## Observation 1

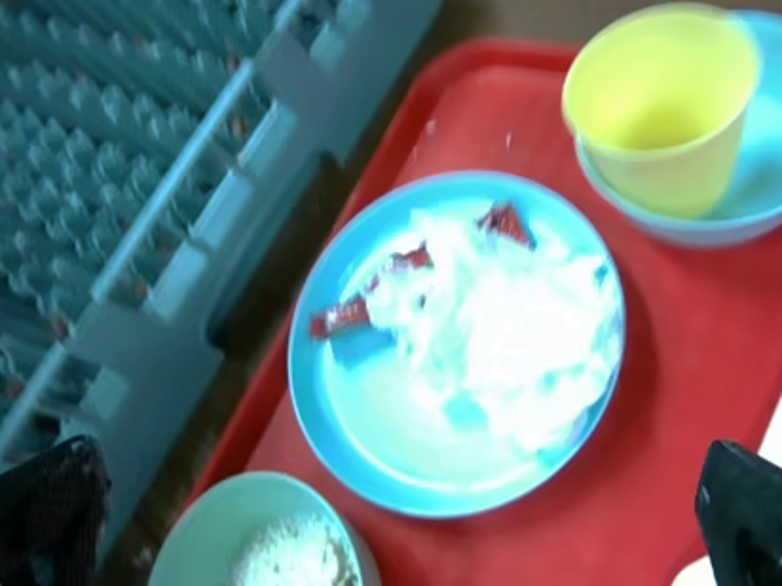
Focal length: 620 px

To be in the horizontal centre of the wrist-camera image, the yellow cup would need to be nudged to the left.
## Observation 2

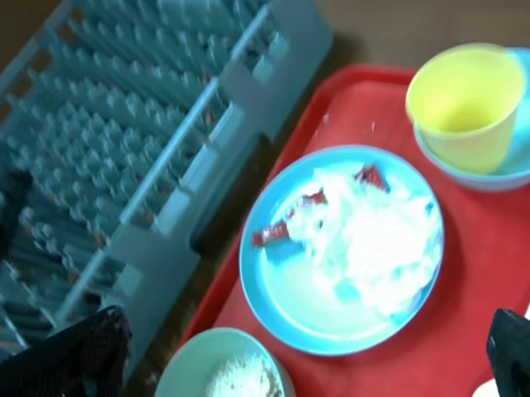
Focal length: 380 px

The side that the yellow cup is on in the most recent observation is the right.
